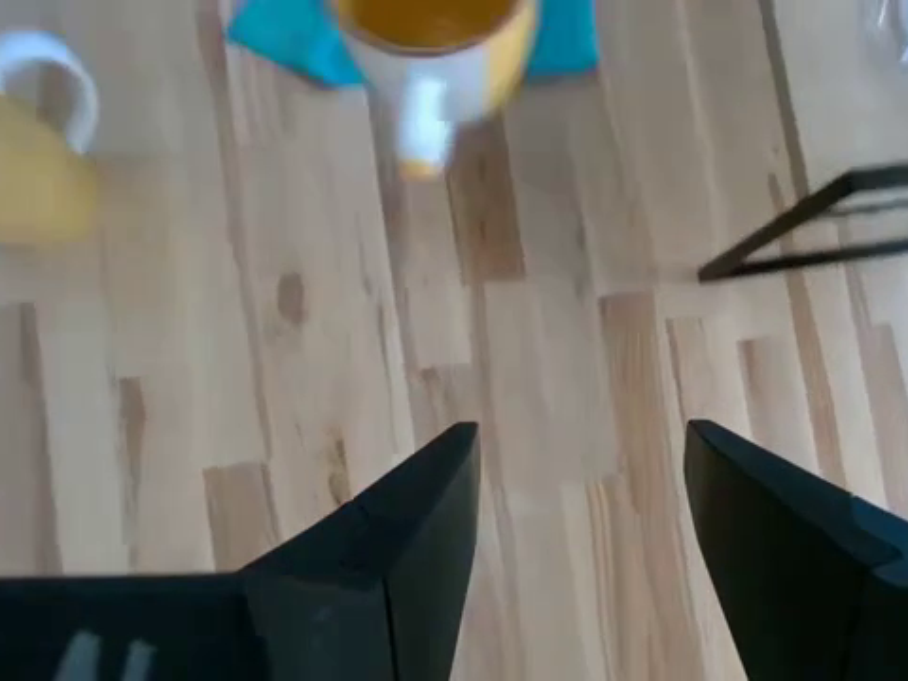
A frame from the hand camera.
> Advance the TCP 4.2 in along its approach direction: would it remain short of the cream-white mug near (10, 152)?
(1) No
(2) Yes
(2) Yes
> Estimate how far the cream-white mug near (10, 152) sits to the left or right of the gripper tips.
(1) left by 10.8 in
(2) right by 10.8 in
(1) left by 10.8 in
> From the hand camera, give the cream-white mug near (10, 152)'s vertical offset from the gripper centerline.
(1) up by 1.5 in
(2) down by 1.5 in
(1) up by 1.5 in
